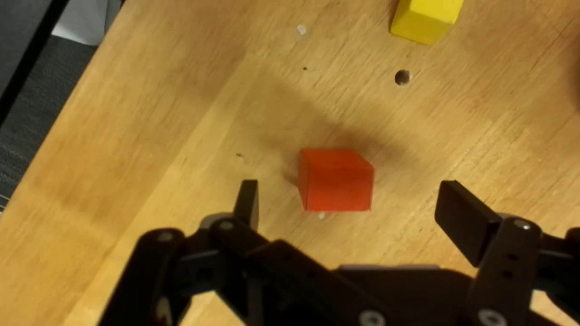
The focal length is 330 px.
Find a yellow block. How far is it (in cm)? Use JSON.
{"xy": [426, 17], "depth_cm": 17.8}
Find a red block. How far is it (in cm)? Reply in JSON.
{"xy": [337, 172], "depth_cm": 17.9}
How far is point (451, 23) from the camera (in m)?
0.179
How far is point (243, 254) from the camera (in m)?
0.096
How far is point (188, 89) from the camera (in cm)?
19.5
